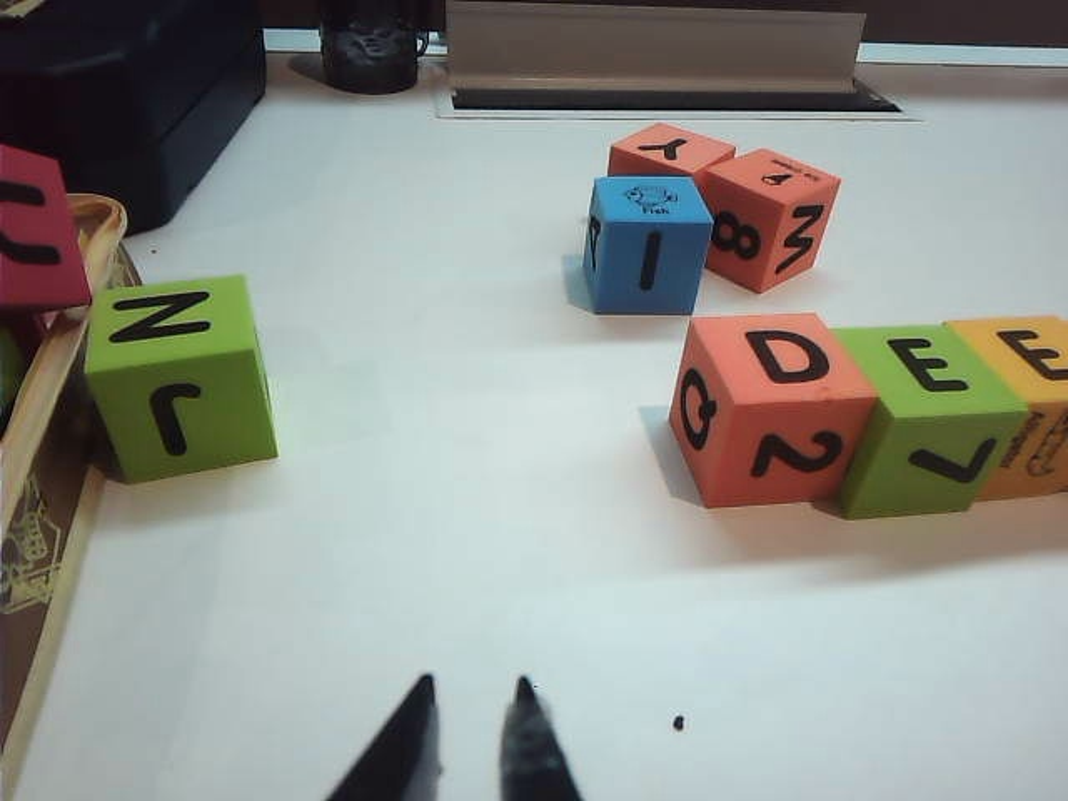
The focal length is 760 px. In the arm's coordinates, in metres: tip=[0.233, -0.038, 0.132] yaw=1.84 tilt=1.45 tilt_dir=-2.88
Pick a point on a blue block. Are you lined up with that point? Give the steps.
Blue block: at (651, 224)
Spot straight below the gripper: below the image
Gap right in the image ~ 0.055 m
Gap up in the image ~ 0.272 m
Image right, in the arm's axes = (cos(yaw), sin(yaw)) = (cos(1.84), sin(1.84)) = (-0.266, 0.964)
Image up, in the arm's axes = (-sin(yaw), cos(yaw)) = (-0.964, -0.266)
Move = gap right * image right + gap up * image up = 0.055 * (-0.266, 0.964) + 0.272 * (-0.964, -0.266) = (-0.277, -0.019) m
Target = tip + move = (0.233, -0.038) + (-0.277, -0.019) = (-0.044, -0.057) m
Length of the move = sqrt((-0.277)**2 + (-0.019)**2) = 0.278 m
Lined up (within 0.02 m)? 0.278 >= 0.02, so no
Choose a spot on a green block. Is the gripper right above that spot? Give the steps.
Green block: at (176, 376)
Spot straight below the gripper: below the image
Gap right in the image ~ -0.112 m
Gap up in the image ~ 0.150 m
Image right, in the arm's axes = (cos(yaw), sin(yaw)) = (cos(1.84), sin(1.84)) = (-0.266, 0.964)
Image up, in the arm's axes = (-sin(yaw), cos(yaw)) = (-0.964, -0.266)
Move = gap right * image right + gap up * image up = -0.112 * (-0.266, 0.964) + 0.150 * (-0.964, -0.266) = (-0.115, -0.148) m
Target = tip + move = (0.233, -0.038) + (-0.115, -0.148) = (0.118, -0.186) m
Length of the move = sqrt((-0.115)**2 + (-0.148)**2) = 0.187 m
Lined up (within 0.02 m)? 0.187 >= 0.02, so no
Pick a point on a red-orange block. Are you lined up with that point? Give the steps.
Red-orange block: at (773, 404)
Spot straight below the gripper: below the image
Gap right in the image ~ 0.083 m
Gap up in the image ~ 0.146 m
Image right, in the arm's axes = (cos(yaw), sin(yaw)) = (cos(1.84), sin(1.84)) = (-0.266, 0.964)
Image up, in the arm's axes = (-sin(yaw), cos(yaw)) = (-0.964, -0.266)
Move = gap right * image right + gap up * image up = 0.083 * (-0.266, 0.964) + 0.146 * (-0.964, -0.266) = (-0.163, 0.041) m
Target = tip + move = (0.233, -0.038) + (-0.163, 0.041) = (0.070, 0.003) m
Length of the move = sqrt((-0.163)**2 + 0.041**2) = 0.168 m
Lined up (within 0.02 m)? 0.168 >= 0.02, so no
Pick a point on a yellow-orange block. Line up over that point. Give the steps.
Yellow-orange block: at (1025, 349)
Spot straight below the gripper: below the image
Gap right in the image ~ 0.185 m
Gap up in the image ~ 0.186 m
Image right, in the arm's axes = (cos(yaw), sin(yaw)) = (cos(1.84), sin(1.84)) = (-0.266, 0.964)
Image up, in the arm's axes = (-sin(yaw), cos(yaw)) = (-0.964, -0.266)
Move = gap right * image right + gap up * image up = 0.185 * (-0.266, 0.964) + 0.186 * (-0.964, -0.266) = (-0.229, 0.129) m
Target = tip + move = (0.233, -0.038) + (-0.229, 0.129) = (0.004, 0.091) m
Length of the move = sqrt((-0.229)**2 + 0.129**2) = 0.263 m
Lined up before the move (within 0.02 m)? 0.263 >= 0.02, so no
